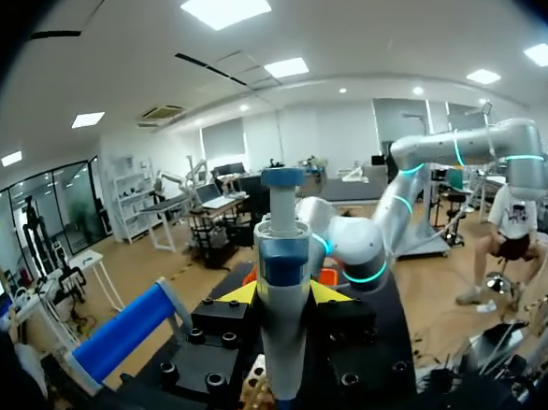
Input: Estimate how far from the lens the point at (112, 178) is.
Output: 328.6 centimeters
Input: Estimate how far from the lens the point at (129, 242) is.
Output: 351.5 centimeters
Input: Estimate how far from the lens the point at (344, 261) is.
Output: 33.3 centimeters
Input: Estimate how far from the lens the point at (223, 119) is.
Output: 520.8 centimeters
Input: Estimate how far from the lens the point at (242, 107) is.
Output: 437.9 centimeters
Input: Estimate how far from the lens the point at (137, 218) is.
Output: 381.1 centimeters
